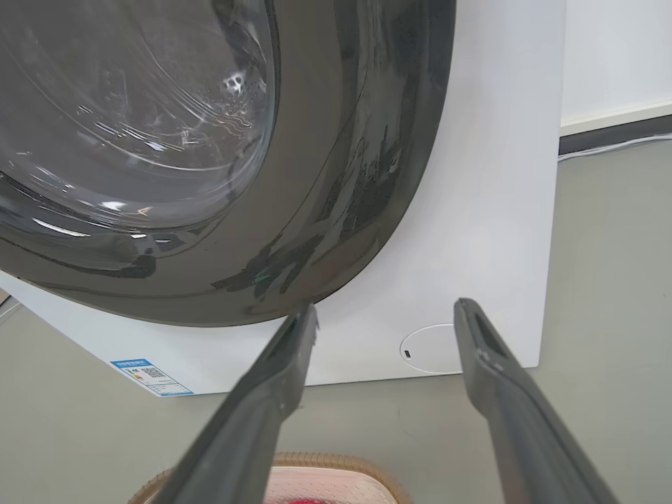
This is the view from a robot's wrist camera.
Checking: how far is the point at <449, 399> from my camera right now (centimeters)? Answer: 40.8
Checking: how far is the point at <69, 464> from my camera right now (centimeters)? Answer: 53.2
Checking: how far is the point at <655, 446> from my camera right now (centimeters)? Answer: 29.7
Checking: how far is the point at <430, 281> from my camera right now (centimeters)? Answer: 29.7
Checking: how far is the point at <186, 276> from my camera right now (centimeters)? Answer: 29.1
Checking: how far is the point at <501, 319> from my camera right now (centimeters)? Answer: 32.0
